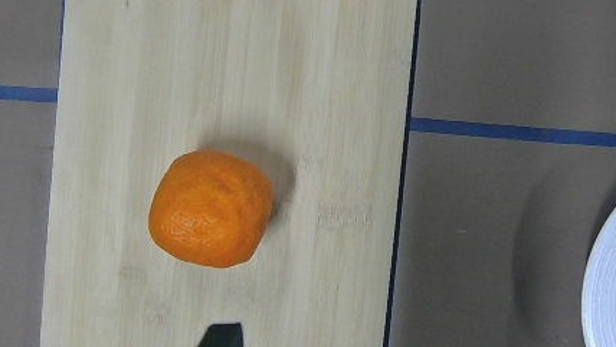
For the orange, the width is 72 mm.
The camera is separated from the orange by 406 mm.
